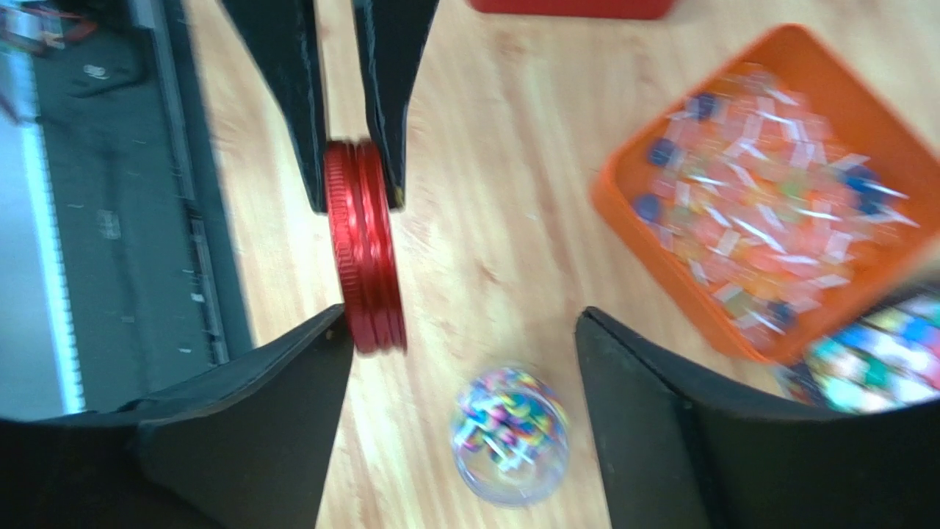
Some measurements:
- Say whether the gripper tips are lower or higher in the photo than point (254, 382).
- Higher
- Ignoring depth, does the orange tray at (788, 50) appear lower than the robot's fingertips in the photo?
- No
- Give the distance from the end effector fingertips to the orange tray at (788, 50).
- About 36.3 cm
